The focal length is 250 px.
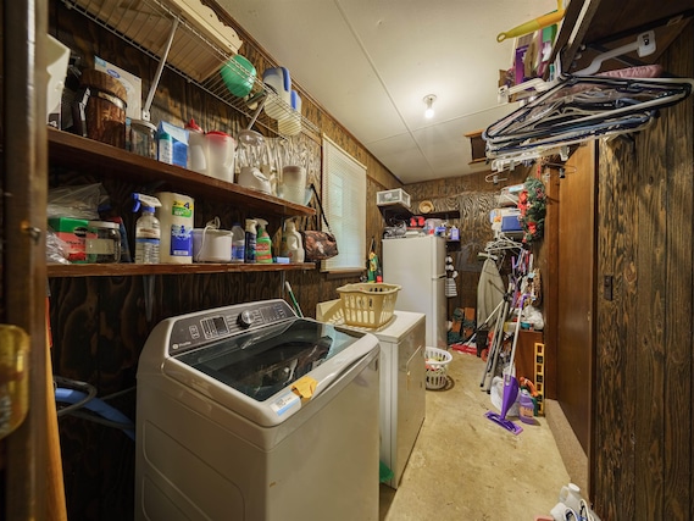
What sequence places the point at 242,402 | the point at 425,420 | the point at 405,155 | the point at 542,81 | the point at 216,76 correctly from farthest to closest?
the point at 405,155, the point at 425,420, the point at 216,76, the point at 542,81, the point at 242,402

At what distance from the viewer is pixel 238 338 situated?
42.5 inches

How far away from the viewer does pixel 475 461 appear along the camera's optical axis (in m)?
1.57

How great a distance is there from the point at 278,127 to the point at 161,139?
2.82 ft

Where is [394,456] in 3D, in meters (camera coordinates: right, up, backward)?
(0.28, -1.12, -1.42)

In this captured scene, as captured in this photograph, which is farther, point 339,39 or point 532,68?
point 339,39

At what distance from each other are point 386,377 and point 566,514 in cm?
100

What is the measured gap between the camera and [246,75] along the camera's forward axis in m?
1.19

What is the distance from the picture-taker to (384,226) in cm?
364

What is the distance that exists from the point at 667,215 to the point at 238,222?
1.75 meters

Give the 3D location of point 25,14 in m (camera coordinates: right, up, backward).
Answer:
(-0.31, 0.24, -0.26)

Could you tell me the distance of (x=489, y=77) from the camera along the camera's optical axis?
1.73 meters

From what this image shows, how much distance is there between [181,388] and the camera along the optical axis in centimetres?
77

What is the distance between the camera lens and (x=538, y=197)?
7.07 feet

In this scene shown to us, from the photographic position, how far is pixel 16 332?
247mm

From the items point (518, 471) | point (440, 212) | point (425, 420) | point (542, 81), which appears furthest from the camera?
point (440, 212)

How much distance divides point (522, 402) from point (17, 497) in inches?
102

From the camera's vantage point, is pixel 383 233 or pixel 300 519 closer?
pixel 300 519

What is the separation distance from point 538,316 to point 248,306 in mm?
2342

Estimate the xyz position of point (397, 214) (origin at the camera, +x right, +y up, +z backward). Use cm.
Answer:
(82, 73, -396)

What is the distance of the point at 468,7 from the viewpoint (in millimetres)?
1256

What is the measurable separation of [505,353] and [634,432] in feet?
5.22
